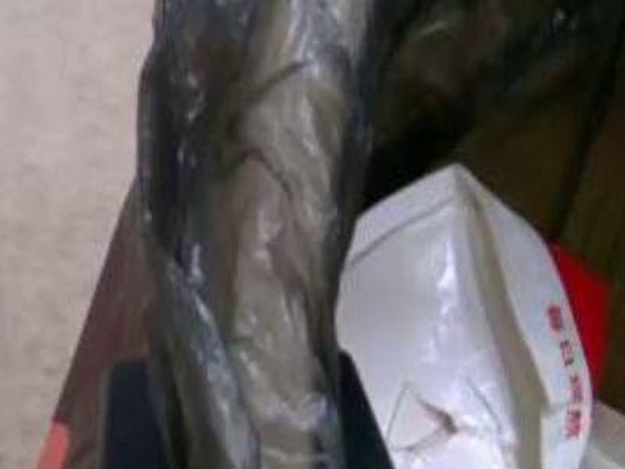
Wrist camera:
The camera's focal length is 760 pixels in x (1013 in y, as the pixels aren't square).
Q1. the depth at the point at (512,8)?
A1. The distance from the camera to the point at (512,8) is 23.1 centimetres.

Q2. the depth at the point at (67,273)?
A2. The distance from the camera to the point at (67,273) is 52.6 centimetres.

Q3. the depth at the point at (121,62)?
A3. The distance from the camera to the point at (121,62) is 69.0 centimetres.

